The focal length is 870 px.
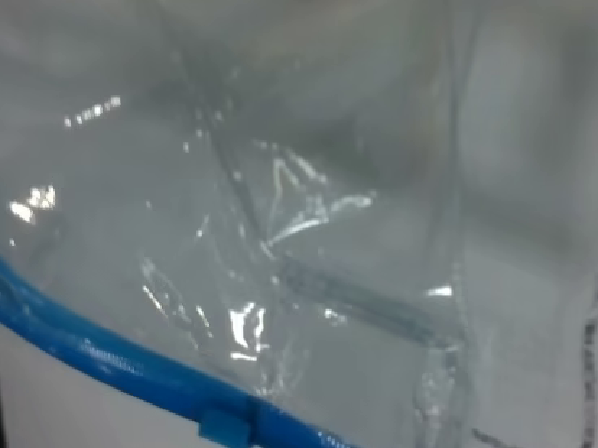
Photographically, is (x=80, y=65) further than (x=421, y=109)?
Yes

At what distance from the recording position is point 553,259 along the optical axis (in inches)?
7.00

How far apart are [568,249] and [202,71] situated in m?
0.109

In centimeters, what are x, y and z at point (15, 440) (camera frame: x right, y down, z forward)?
(-11.3, 8.5, 35.2)

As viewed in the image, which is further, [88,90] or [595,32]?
[88,90]

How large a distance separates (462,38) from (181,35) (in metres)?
0.087

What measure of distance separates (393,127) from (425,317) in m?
0.045

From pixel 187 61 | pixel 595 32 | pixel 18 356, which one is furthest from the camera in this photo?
pixel 18 356

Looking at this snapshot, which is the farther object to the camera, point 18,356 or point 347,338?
point 18,356

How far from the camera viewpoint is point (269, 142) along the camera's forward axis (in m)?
0.223

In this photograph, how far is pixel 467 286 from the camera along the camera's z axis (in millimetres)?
193

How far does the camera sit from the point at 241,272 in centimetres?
24.2

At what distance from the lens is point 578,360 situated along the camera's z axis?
18.0cm

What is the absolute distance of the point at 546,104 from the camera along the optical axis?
0.171 metres

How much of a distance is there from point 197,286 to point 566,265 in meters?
0.116

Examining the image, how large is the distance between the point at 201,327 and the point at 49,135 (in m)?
0.086

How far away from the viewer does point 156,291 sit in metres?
0.269

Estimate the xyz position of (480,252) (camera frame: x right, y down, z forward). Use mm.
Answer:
(39, 6, 189)

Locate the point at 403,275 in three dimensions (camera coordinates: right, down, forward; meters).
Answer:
(0.025, 0.012, 0.204)

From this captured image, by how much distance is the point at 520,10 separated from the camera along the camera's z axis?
0.559ft

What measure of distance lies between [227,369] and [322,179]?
72 mm

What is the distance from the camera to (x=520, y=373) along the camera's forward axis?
7.47 inches

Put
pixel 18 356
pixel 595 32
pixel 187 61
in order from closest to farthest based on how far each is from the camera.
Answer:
pixel 595 32
pixel 187 61
pixel 18 356
